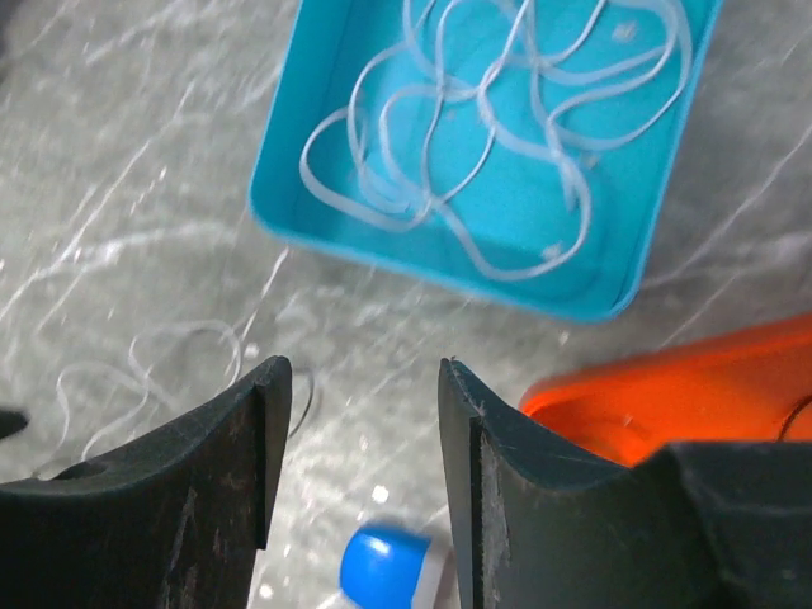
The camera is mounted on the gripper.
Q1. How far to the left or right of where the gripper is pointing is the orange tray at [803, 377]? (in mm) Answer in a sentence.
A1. The lateral shift required before the jaws line up with the orange tray at [803, 377] is 198 millimeters to the right.

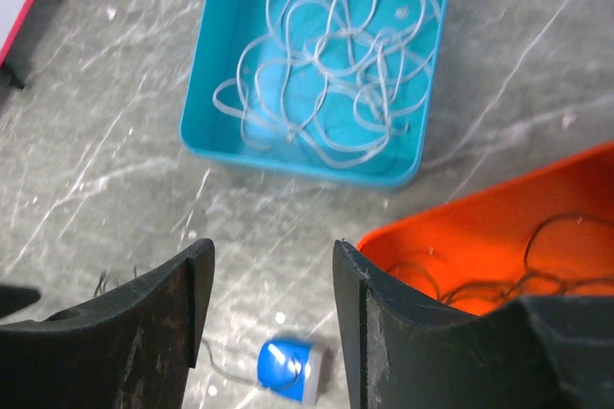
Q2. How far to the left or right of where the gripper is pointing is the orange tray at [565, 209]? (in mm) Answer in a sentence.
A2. The lateral shift required before the jaws line up with the orange tray at [565, 209] is 202 millimeters to the right.

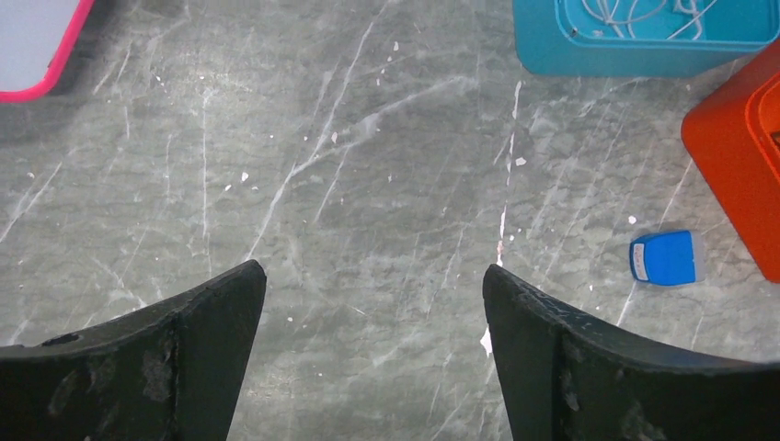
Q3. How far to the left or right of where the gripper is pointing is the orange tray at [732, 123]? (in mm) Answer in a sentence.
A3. The lateral shift required before the jaws line up with the orange tray at [732, 123] is 268 millimeters to the right.

